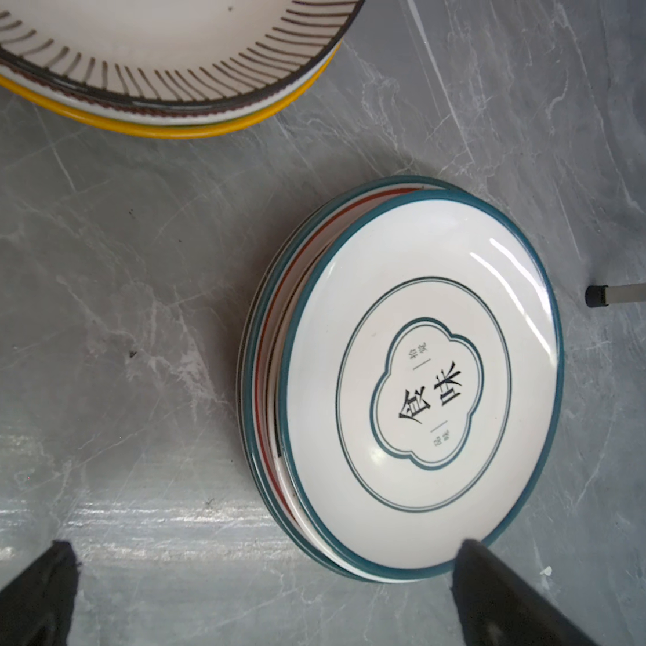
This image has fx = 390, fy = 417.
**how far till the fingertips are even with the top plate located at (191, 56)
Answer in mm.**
123 mm

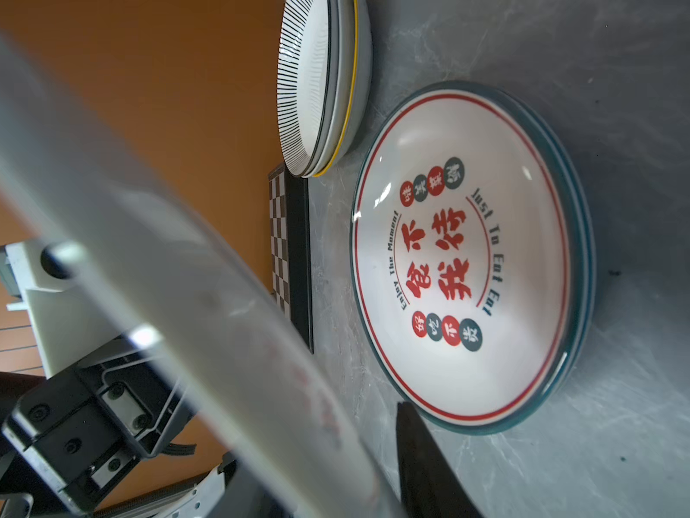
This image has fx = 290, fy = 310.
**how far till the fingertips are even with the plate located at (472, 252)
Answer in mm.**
92 mm

